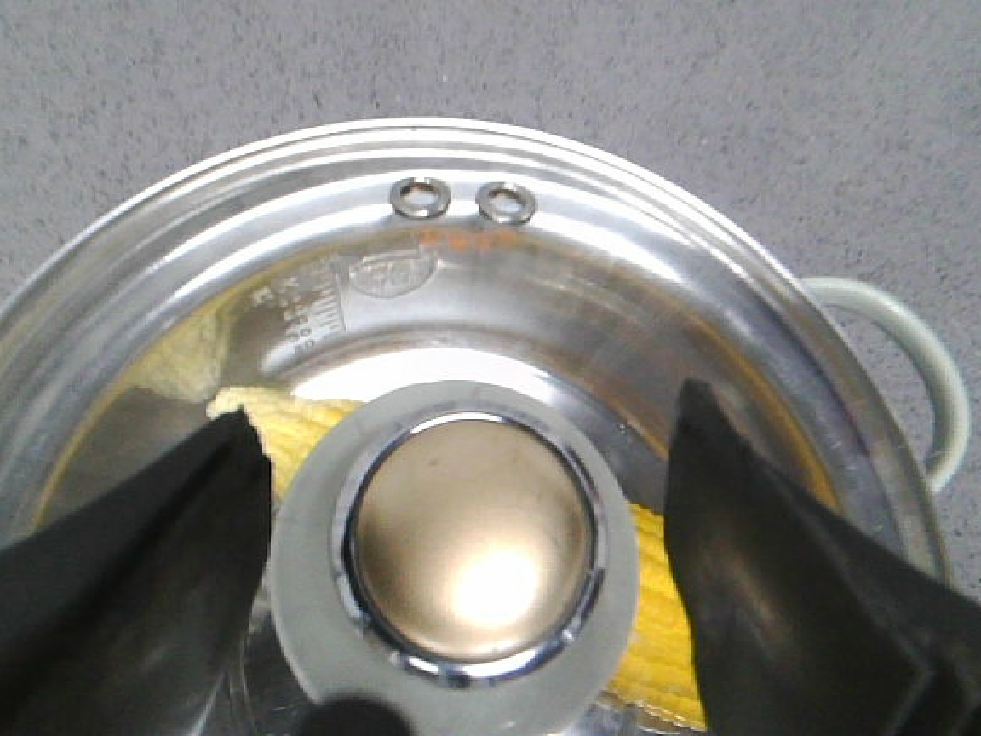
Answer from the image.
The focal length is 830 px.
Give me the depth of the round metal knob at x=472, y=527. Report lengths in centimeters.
~13.6 centimeters.

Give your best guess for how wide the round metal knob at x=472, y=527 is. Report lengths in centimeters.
~3.8 centimeters.

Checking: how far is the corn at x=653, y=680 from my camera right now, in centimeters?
~22.8 centimeters.

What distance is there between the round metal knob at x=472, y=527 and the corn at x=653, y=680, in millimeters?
~123 millimeters.

